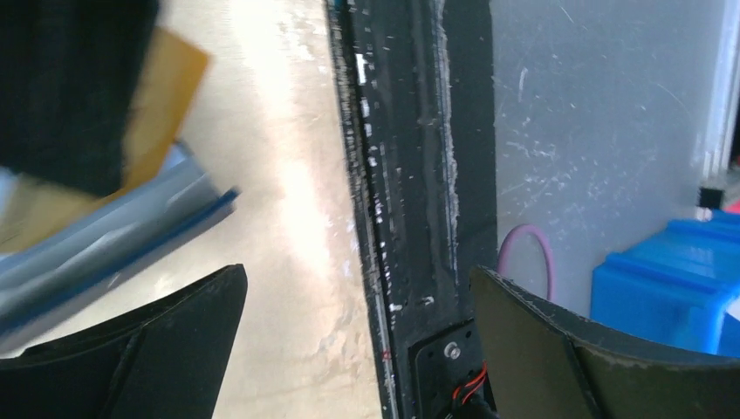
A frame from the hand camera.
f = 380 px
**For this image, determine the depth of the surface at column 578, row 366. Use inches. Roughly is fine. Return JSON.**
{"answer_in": 3}

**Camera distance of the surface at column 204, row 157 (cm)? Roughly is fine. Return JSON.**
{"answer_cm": 20}

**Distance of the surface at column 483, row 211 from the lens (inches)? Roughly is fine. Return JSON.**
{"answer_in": 12}

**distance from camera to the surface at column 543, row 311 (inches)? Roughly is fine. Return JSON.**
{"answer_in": 4}

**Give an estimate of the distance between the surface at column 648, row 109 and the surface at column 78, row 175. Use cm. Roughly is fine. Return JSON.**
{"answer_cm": 49}

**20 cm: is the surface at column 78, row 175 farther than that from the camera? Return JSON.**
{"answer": false}

